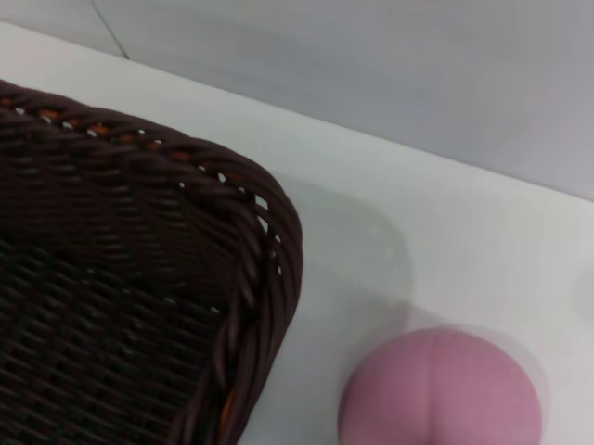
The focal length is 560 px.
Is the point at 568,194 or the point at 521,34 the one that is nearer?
the point at 521,34

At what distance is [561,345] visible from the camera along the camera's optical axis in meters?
0.222

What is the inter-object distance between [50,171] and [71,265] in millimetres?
71

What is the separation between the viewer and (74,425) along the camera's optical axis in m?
0.232

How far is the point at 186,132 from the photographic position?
0.305 meters

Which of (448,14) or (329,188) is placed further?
(329,188)

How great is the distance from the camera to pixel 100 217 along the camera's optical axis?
0.749 feet

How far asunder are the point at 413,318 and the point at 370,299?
20mm

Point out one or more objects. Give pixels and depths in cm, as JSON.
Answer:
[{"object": "peach", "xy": [441, 392], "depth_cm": 21.3}]

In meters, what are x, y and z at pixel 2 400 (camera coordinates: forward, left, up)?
(0.243, 0.129, -0.076)

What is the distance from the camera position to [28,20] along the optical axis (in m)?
0.349

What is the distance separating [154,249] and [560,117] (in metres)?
0.167

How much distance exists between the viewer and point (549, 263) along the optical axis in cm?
23.8

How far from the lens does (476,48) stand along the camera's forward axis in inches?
7.93

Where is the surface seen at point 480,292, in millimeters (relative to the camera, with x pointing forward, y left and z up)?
(237, -74, -29)

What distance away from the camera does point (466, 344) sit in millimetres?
223

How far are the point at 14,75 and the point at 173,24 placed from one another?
0.428 feet

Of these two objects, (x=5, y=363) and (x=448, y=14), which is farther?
(x=5, y=363)
